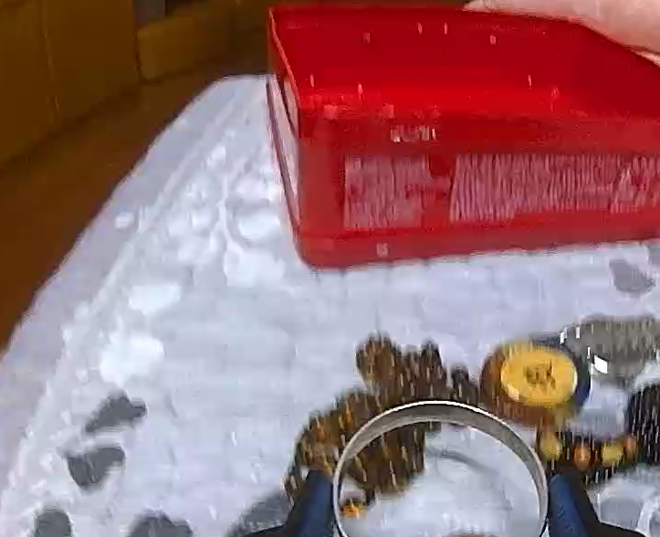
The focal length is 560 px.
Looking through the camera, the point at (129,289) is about 0.223 m away.
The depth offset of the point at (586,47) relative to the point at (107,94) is -1.244 m.
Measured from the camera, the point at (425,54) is 0.403 m away.
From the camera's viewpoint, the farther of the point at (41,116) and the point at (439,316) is the point at (41,116).
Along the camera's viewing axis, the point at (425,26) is 0.391 m out.
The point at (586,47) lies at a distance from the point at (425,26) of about 0.128 m.
